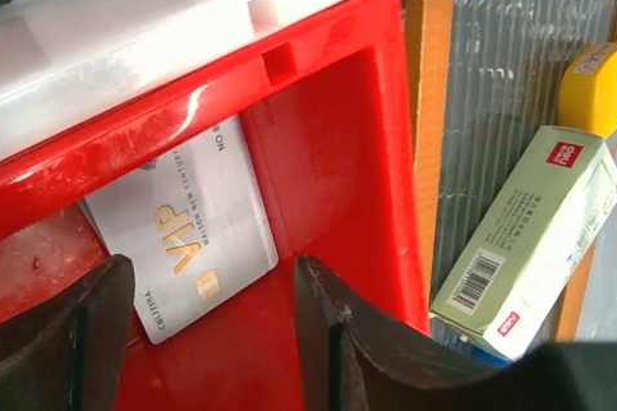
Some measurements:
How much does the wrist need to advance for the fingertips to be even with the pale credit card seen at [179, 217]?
0.034 m

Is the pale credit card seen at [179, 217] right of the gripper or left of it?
Left

